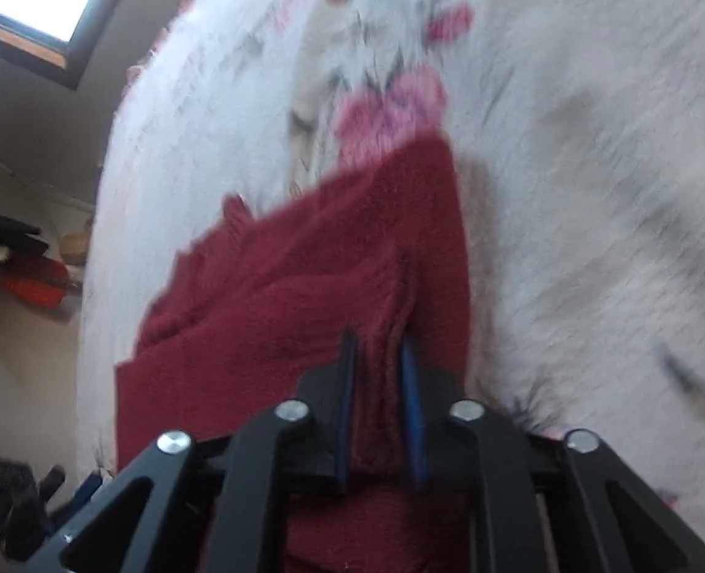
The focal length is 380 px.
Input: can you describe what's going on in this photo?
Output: a dark gripper is reaching down to a folded, deep red piece of fabric, with a raised fold of it between the jaws. the fabric lies on a pale cover with pink flowers. the picture is a bit blurry, and part of the floor and some unclear items show off to the left.
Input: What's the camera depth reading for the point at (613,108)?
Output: Roughly 72mm.
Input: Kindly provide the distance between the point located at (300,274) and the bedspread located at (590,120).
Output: Roughly 133mm.
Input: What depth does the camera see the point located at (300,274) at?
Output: Roughly 172mm.
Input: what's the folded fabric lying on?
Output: it's on a pale cover with a floral print.
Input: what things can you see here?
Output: folded red fabric, a pale floral cover, a dark gripper, and some blurry red and dark items off to the left
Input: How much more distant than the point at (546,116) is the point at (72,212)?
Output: Roughly 2073mm.
